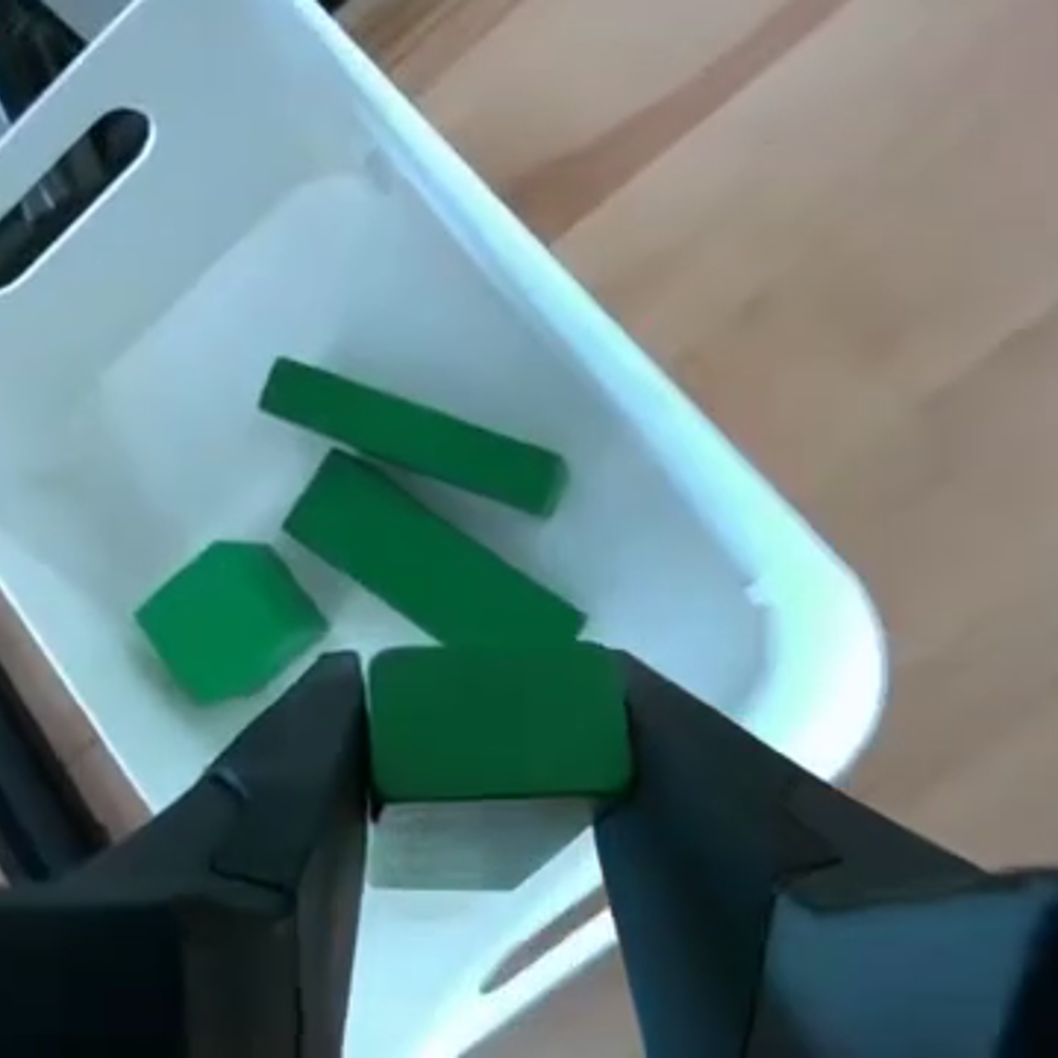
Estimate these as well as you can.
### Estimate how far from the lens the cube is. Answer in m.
0.23

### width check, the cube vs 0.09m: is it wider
No.

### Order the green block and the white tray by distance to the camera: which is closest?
green block

